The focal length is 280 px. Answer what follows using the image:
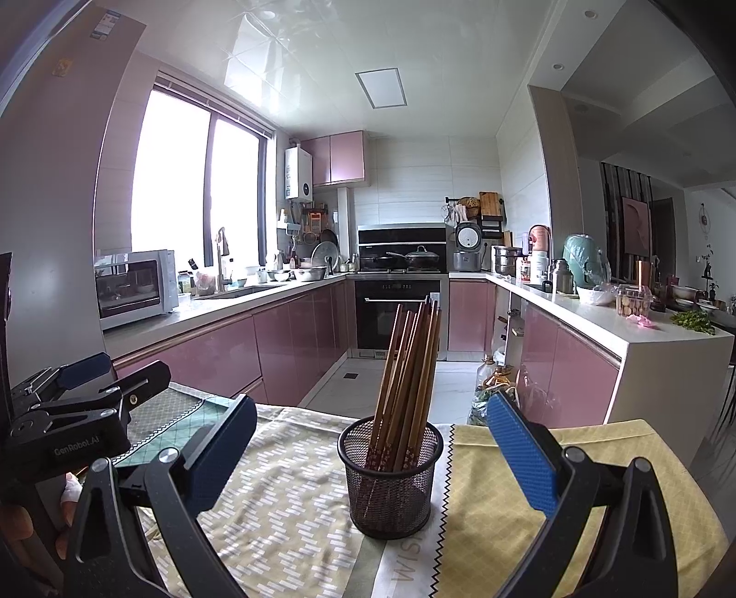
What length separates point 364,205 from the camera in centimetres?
290.8

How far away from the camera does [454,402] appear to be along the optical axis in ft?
5.94

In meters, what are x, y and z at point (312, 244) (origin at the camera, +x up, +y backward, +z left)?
(0.775, -2.841, 0.602)

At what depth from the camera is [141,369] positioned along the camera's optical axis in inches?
4.85

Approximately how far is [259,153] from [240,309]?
6.266 ft

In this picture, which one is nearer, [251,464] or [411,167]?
[251,464]

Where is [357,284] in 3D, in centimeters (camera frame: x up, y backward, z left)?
(31.0, -252.0, 11.7)

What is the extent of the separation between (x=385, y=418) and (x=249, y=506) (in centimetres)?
18.6

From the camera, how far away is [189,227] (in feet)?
4.99

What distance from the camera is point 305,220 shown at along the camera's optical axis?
108.89 inches

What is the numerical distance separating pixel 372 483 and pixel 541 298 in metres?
1.07

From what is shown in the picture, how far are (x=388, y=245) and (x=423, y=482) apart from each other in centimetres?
269.9

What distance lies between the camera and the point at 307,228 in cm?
278.4

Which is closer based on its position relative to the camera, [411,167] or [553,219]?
[553,219]

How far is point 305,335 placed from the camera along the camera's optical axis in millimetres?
1794

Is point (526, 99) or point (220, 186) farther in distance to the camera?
point (220, 186)

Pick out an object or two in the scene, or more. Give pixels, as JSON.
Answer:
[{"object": "black mesh cup", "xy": [390, 479]}, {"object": "white counter", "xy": [644, 336]}]

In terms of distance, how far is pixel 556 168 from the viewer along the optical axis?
1.34m
